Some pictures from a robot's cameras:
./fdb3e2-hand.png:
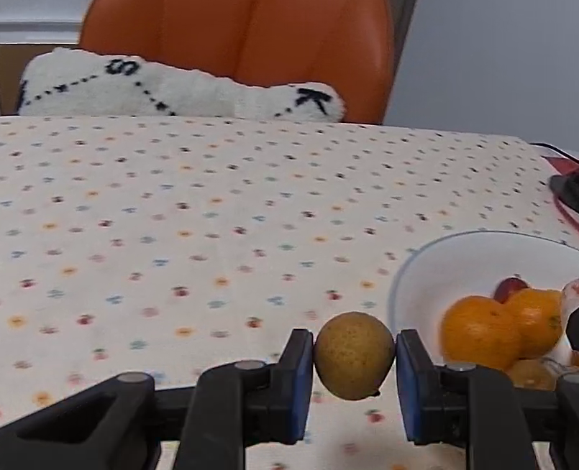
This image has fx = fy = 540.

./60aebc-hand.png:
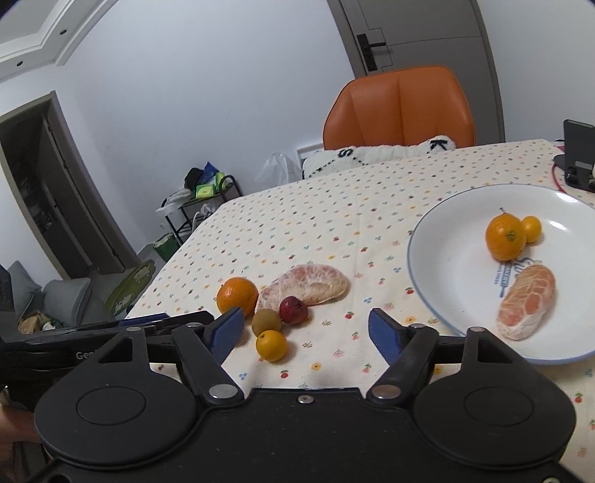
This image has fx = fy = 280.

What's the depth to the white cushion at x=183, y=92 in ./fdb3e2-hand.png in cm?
The depth of the white cushion at x=183, y=92 in ./fdb3e2-hand.png is 71 centimeters.
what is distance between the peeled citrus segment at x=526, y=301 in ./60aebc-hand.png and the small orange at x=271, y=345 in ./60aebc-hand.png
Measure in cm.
The estimated distance from the small orange at x=271, y=345 in ./60aebc-hand.png to the peeled citrus segment at x=526, y=301 in ./60aebc-hand.png is 19 centimeters.
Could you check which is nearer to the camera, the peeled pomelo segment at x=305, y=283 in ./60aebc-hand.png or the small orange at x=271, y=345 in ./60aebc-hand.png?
The nearer to the camera, of the peeled pomelo segment at x=305, y=283 in ./60aebc-hand.png and the small orange at x=271, y=345 in ./60aebc-hand.png, is the small orange.
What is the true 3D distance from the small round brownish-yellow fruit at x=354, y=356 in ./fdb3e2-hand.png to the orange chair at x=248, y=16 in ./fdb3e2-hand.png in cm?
The vector from the small round brownish-yellow fruit at x=354, y=356 in ./fdb3e2-hand.png to the orange chair at x=248, y=16 in ./fdb3e2-hand.png has a length of 74 centimeters.
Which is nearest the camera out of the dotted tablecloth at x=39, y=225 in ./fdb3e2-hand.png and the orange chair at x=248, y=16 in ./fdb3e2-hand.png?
In the depth comparison of the dotted tablecloth at x=39, y=225 in ./fdb3e2-hand.png and the orange chair at x=248, y=16 in ./fdb3e2-hand.png, the closer one is the dotted tablecloth.
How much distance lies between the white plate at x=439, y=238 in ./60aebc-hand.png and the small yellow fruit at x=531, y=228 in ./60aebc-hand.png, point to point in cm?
The white plate at x=439, y=238 in ./60aebc-hand.png and the small yellow fruit at x=531, y=228 in ./60aebc-hand.png sit about 9 centimeters from each other.
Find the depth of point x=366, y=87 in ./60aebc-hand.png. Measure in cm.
The distance from the camera to point x=366, y=87 in ./60aebc-hand.png comes out to 76 centimeters.
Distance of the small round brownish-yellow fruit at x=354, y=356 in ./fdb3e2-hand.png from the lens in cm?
The distance from the camera to the small round brownish-yellow fruit at x=354, y=356 in ./fdb3e2-hand.png comes out to 14 centimeters.
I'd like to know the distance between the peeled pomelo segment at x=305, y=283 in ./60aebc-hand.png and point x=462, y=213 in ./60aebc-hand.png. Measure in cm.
As the crow flies, the peeled pomelo segment at x=305, y=283 in ./60aebc-hand.png to point x=462, y=213 in ./60aebc-hand.png is 17 centimeters.
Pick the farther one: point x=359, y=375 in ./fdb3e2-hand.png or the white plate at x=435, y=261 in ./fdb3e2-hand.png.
Comparing how far point x=359, y=375 in ./fdb3e2-hand.png and the white plate at x=435, y=261 in ./fdb3e2-hand.png are from the camera, the farther is the white plate at x=435, y=261 in ./fdb3e2-hand.png.
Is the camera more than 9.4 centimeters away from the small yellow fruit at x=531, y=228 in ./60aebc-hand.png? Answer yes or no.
yes
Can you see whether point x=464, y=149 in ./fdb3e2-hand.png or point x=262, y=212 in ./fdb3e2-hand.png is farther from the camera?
Out of point x=464, y=149 in ./fdb3e2-hand.png and point x=262, y=212 in ./fdb3e2-hand.png, the one further from the camera is point x=464, y=149 in ./fdb3e2-hand.png.
